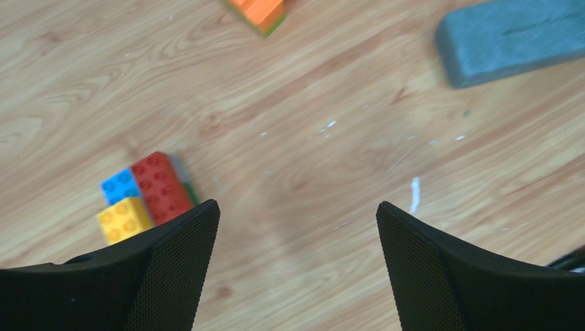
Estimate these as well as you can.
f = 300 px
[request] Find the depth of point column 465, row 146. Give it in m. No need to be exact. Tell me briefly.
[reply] Somewhere near 0.29 m.
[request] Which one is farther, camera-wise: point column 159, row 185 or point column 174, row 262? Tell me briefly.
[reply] Point column 159, row 185 sits farther back.
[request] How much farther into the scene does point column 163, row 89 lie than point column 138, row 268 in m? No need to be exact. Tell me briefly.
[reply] Around 0.25 m, I think.
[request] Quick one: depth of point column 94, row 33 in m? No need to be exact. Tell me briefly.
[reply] It's about 0.34 m away.
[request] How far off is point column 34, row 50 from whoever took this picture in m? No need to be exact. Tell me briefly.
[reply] Roughly 0.34 m from the viewpoint.
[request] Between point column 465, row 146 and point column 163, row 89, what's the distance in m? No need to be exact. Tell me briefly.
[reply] roughly 0.32 m
